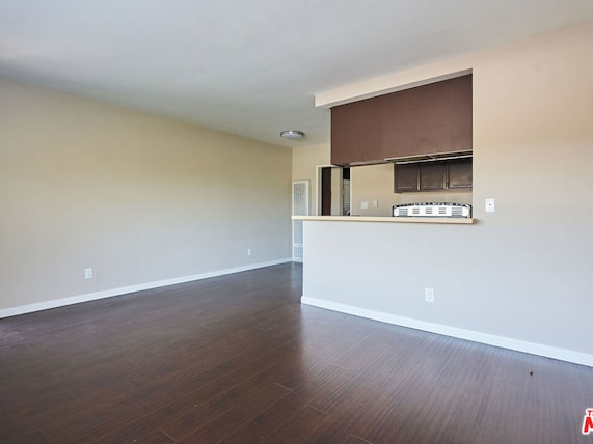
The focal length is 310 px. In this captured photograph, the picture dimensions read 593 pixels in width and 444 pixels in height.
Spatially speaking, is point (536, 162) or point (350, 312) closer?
point (536, 162)

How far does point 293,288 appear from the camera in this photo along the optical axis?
4.49 m

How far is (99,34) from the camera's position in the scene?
2455mm

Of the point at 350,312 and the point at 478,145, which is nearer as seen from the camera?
the point at 478,145

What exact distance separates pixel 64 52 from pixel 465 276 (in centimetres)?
404

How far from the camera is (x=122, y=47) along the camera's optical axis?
8.65 ft

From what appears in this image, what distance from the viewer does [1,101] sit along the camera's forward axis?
3.26m

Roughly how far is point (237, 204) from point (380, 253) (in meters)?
3.30

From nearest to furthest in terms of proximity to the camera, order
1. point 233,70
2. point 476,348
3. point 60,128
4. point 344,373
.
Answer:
point 344,373, point 476,348, point 233,70, point 60,128

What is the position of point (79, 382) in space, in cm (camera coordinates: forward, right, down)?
(208, -144, 107)

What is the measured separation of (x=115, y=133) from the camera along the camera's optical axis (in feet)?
13.6

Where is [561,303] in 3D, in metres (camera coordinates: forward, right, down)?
(2.34, 2.02, 0.62)

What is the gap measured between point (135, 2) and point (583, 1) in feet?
9.60

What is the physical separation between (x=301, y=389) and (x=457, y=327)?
1636 mm

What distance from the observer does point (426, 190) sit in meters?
4.40

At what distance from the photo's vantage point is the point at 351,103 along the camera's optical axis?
142 inches

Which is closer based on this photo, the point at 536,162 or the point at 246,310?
the point at 536,162

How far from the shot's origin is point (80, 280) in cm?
385

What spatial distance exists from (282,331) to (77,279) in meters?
2.72

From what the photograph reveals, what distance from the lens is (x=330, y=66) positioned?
9.66ft

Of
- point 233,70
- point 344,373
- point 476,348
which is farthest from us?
point 233,70

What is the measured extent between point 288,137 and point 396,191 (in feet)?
7.10

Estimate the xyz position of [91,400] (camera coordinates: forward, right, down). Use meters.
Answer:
(1.88, -1.23, 1.08)
